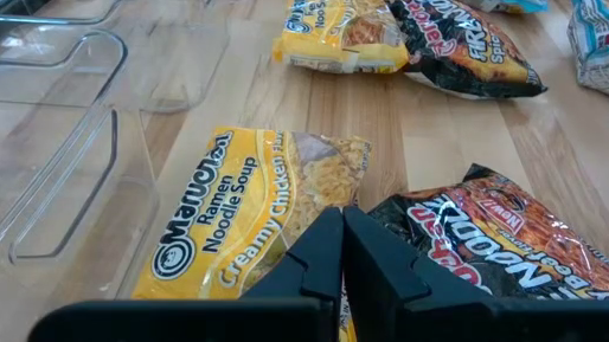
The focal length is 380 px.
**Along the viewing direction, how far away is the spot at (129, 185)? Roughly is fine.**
I'd say 0.26 m.

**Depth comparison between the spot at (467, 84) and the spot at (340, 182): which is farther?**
The spot at (467, 84), it's more distant.

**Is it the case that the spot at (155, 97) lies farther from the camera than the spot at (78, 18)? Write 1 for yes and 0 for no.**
0

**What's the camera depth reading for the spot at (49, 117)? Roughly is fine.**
I'd say 0.31 m.

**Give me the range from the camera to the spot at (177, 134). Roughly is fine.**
I'd estimate 0.30 m.

